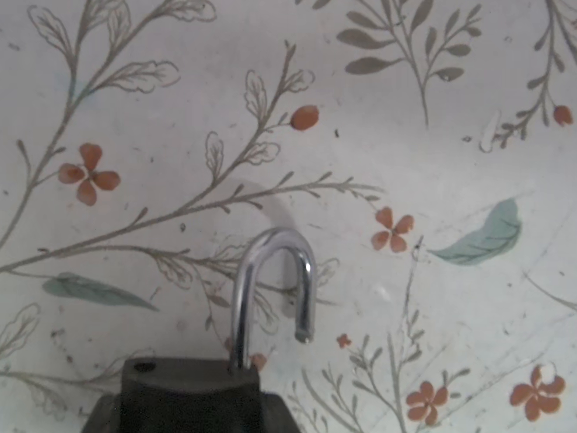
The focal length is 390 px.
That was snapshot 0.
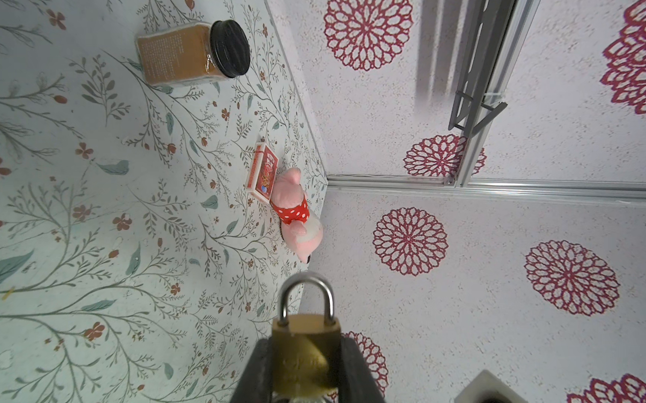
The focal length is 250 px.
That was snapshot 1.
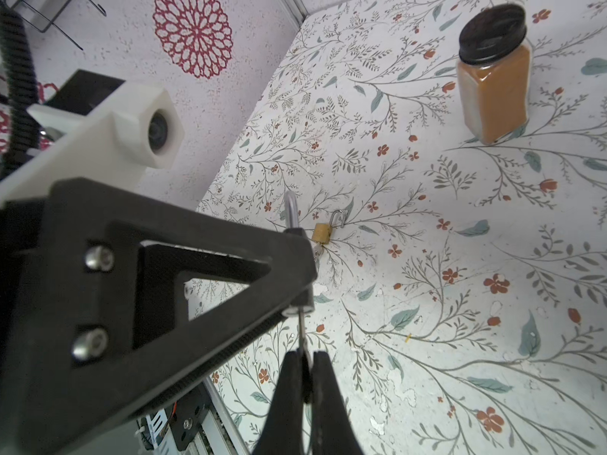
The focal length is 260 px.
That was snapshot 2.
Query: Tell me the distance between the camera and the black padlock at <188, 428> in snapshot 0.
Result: It's 8.0 cm away.
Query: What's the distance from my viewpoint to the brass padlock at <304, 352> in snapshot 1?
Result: Looks like 8.0 cm.
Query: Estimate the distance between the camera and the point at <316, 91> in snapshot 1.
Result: Around 65.8 cm.
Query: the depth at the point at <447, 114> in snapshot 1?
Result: Roughly 63.4 cm.
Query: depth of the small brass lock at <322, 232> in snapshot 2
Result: Depth: 33.7 cm.
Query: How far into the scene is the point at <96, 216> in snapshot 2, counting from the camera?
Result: Roughly 7.4 cm from the viewpoint.
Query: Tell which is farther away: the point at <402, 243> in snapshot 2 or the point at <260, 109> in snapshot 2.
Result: The point at <260, 109> in snapshot 2 is the more distant one.
